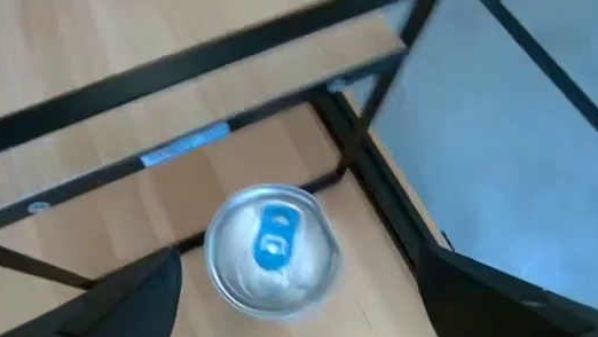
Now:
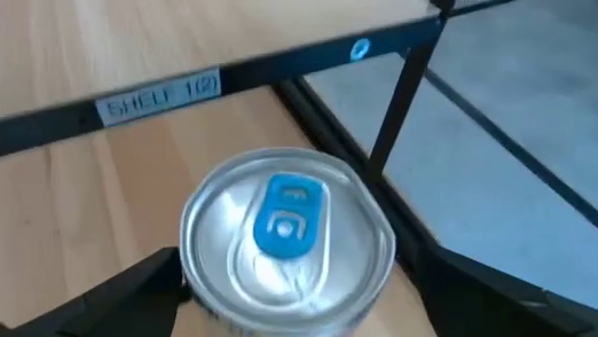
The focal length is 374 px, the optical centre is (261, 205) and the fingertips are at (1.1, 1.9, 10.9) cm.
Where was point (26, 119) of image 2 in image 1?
[97, 174]
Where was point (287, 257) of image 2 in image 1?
[275, 268]
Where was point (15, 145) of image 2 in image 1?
[90, 186]
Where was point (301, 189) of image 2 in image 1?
[284, 216]
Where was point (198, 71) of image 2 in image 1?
[211, 124]
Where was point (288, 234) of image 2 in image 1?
[275, 252]
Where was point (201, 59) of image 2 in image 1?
[213, 114]
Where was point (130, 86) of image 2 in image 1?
[162, 143]
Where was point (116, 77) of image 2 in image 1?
[153, 136]
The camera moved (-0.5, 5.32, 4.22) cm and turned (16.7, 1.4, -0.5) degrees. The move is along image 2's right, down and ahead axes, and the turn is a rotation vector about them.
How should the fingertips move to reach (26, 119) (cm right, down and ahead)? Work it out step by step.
In image 1: (97, 174)
Lens distortion: small
Corrected for the turn = (97, 174) rotated by (-16.7, -1.4, 0.5) degrees = (83, 283)
Parallax in y = 283 - 119 = 164 px
Pixels from centre = 283 - 205 = 78 px
Depth = (focal length * move down - pixels from centre * move ahead) / parallax = (374 * 5.32 - 78 * 4.22) / 164 = (1989.68 - 329.16) / 164 = 1660.52 / 164 = 10.1 cm
Right of the camera = (x - centre x) * depth / focal length = (26 - 261) * 10.1 / 374 = -6.3 cm
Down from the camera = (y - centre y) * depth / focal length = (119 - 205) * 10.1 / 374 = -2.3 cm
From the fingertips = (right, down, depth) - fingertips = (-6.3, -2.3, 10.1) - (1.1, 1.9, 10.9) = (-7.4, -4.2, -0.8) cm
Between the fingers? no
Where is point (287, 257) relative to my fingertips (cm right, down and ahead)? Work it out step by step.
In image 1: (275, 268)
Lens distortion: small
Corrected for the turn = (275, 268) rotated by (-16.7, -1.4, 0.5) degrees = (266, 390)
Parallax in y = 390 - 257 = 133 px
Pixels from centre = 390 - 205 = 185 px
Depth = (focal length * move down - pixels from centre * move ahead) / parallax = (374 * 5.32 - 185 * 4.22) / 133 = (1989.68 - 780.7) / 133 = 1208.98 / 133 = 9.1 cm
Right of the camera = (x - centre x) * depth / focal length = (287 - 261) * 9.1 / 374 = 0.6 cm
Down from the camera = (y - centre y) * depth / focal length = (257 - 205) * 9.1 / 374 = 1.3 cm
From the fingertips = (right, down, depth) - fingertips = (0.6, 1.3, 9.1) - (1.1, 1.9, 10.9) = (-0.5, -0.6, -1.8) cm
Between the fingers? maybe
